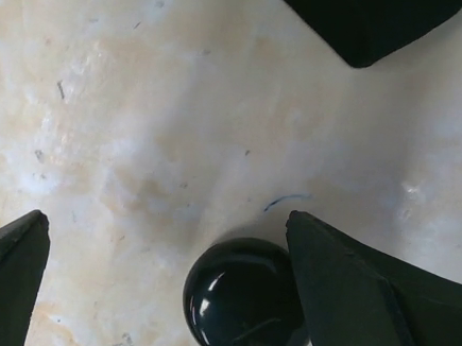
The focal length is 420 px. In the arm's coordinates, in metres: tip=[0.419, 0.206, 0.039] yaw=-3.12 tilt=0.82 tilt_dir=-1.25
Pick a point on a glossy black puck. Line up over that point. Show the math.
Glossy black puck: pixel (245, 304)
Spot straight below the gripper: (186, 208)
Gap right in the picture ≈ 0.027 m
Gap up in the picture ≈ -0.027 m
Picture right, in the arm's axes = (cos(yaw), sin(yaw)) = (cos(-3.12), sin(-3.12)) = (-1.000, -0.022)
Picture up, in the arm's axes = (-sin(yaw), cos(yaw)) = (0.022, -1.000)
Move = gap right × picture right + gap up × picture up = 0.027 × (-1.000, -0.022) + (-0.027) × (0.022, -1.000) = (-0.028, 0.026) m
Goal = tip + move = (0.419, 0.206) + (-0.028, 0.026) = (0.391, 0.232) m
Distance to move = √((-0.028)² + 0.026²) = 0.038 m
Already lined up (within 0.02 m)? 0.038 ≥ 0.02, so no
